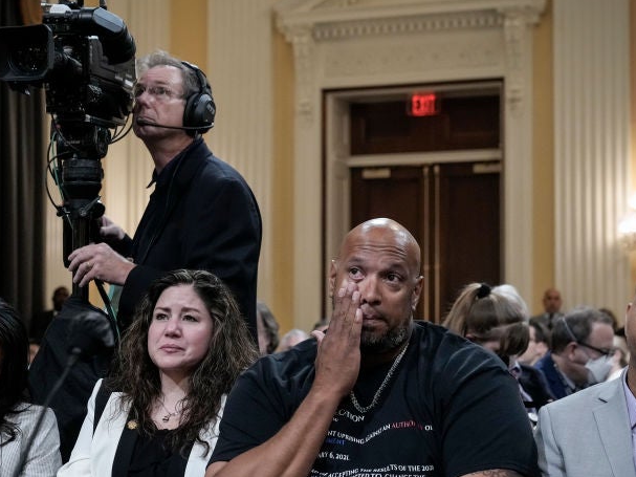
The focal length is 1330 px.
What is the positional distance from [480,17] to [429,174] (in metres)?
1.33

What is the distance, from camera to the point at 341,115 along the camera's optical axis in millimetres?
10771

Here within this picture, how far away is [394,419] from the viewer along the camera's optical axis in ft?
8.51

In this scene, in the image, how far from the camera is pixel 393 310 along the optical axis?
268 centimetres

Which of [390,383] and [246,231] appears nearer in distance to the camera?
[390,383]

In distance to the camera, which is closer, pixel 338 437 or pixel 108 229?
pixel 338 437

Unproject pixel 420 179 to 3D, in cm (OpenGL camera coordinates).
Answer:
(83, 47, -1083)

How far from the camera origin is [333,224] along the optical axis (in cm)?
1068

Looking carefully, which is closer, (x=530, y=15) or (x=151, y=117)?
(x=151, y=117)

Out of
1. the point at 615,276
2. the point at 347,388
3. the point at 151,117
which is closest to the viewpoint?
the point at 347,388

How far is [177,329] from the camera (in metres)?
2.95

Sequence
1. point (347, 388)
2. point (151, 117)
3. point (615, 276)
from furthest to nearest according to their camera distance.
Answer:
1. point (615, 276)
2. point (151, 117)
3. point (347, 388)

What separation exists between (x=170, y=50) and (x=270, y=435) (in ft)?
27.8

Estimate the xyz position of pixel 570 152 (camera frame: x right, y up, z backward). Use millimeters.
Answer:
(1873, 636, -10031)

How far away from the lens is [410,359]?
2689mm

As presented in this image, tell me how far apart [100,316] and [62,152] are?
0.68m

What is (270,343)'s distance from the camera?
5951 millimetres

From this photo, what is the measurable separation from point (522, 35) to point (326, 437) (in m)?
7.94

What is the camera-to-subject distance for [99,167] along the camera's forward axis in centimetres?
306

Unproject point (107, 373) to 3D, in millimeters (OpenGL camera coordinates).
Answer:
(-512, -329, -3192)

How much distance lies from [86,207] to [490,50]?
7556mm

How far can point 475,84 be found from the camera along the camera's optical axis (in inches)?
408

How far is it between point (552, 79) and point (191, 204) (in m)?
7.41
